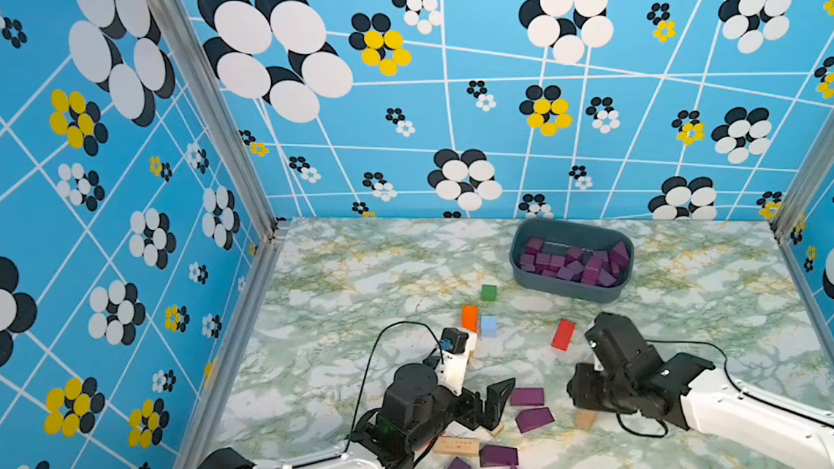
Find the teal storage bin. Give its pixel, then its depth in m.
(570, 260), 1.129 m
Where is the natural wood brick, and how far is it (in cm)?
(455, 446), 89.2 cm
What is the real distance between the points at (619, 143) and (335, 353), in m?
0.71
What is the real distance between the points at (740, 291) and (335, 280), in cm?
84.6
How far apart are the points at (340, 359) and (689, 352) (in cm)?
66.2
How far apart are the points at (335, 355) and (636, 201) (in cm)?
73.5
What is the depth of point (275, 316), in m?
1.07
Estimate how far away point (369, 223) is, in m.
1.24
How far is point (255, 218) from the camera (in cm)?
122.6
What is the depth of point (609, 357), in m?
0.70
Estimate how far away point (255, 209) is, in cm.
121.5
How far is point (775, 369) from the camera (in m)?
1.00
